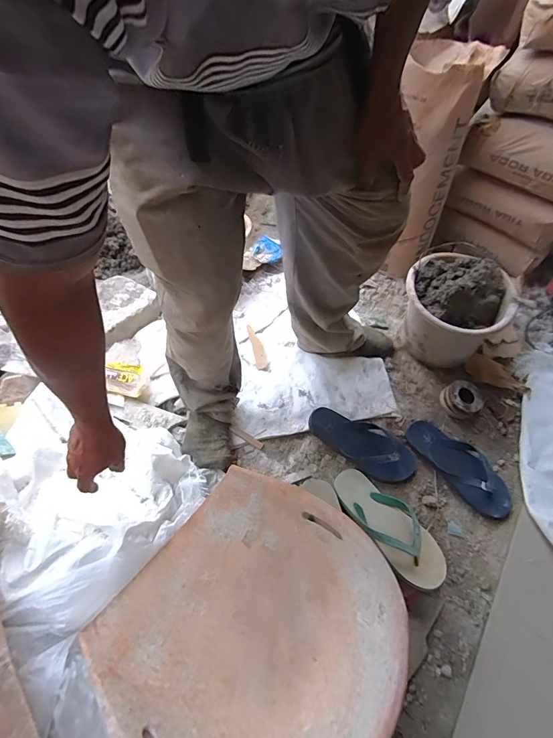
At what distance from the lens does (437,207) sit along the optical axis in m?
1.072

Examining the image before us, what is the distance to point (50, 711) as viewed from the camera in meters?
0.513

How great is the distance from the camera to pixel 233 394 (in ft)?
2.798

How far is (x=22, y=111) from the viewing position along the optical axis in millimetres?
179

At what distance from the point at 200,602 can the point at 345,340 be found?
2.113 ft

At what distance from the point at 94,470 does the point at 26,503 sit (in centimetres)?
30.2

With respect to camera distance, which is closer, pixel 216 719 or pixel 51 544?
pixel 216 719

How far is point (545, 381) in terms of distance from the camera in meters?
0.973

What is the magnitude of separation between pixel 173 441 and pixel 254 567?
0.301m

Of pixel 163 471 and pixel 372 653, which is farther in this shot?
pixel 163 471

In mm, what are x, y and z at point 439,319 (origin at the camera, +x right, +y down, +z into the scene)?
(363, -110, 861)

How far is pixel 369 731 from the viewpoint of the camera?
488mm

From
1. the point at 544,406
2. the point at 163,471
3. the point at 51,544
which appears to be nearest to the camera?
the point at 51,544

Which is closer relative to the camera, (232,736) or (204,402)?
(232,736)

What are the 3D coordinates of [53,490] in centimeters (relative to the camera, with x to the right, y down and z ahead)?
(-44.5, 24.2, 77.0)

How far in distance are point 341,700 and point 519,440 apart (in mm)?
658

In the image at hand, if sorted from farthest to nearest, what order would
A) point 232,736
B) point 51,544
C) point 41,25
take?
1. point 51,544
2. point 232,736
3. point 41,25

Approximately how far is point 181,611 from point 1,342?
0.778m

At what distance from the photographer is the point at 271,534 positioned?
2.391 ft

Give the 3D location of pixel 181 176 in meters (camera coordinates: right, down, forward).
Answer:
(-0.107, -0.215, 0.433)

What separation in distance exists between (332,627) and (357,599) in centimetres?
7.1

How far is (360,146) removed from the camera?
55.7 centimetres

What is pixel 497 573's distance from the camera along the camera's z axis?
74.0 centimetres
